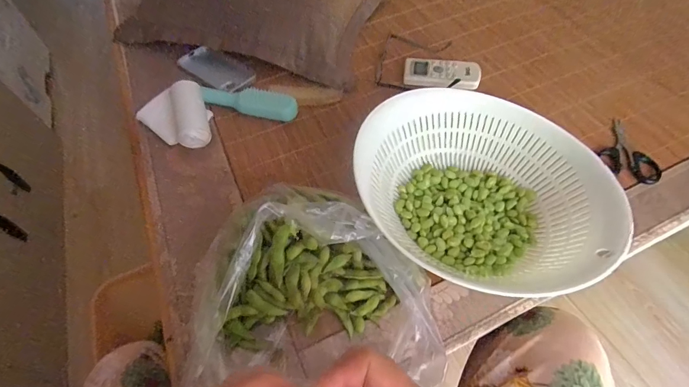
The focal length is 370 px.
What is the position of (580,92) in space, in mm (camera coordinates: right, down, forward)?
(386, -166, 608)

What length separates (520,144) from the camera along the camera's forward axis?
18.71 inches

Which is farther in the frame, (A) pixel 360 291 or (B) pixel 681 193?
(B) pixel 681 193

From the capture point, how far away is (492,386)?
39.6 centimetres

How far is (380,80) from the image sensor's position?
2.096ft

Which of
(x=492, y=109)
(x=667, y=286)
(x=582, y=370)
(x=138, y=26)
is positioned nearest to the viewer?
(x=582, y=370)

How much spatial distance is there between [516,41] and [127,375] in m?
0.815

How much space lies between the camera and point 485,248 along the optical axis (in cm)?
40.8

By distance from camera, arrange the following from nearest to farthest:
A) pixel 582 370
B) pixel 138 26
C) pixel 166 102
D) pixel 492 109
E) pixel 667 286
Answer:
1. pixel 582 370
2. pixel 492 109
3. pixel 166 102
4. pixel 138 26
5. pixel 667 286

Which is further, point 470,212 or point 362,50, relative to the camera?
point 362,50

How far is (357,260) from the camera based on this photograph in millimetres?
409

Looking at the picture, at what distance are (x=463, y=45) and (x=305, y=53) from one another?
311mm

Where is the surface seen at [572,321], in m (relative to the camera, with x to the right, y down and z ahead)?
(0.253, 0.142, 0.412)

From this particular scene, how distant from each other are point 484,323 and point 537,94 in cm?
39.8

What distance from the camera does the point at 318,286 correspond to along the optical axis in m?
0.404

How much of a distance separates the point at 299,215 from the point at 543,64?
551 millimetres

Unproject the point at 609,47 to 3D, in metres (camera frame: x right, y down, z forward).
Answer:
(0.479, -0.264, 0.670)

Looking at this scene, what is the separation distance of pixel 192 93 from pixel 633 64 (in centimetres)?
73.7

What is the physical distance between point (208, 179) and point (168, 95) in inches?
6.42

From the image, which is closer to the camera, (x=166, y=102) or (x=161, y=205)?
(x=161, y=205)

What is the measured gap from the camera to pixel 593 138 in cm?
53.7

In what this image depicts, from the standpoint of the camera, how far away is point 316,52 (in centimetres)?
64.1

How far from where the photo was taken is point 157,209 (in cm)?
50.5
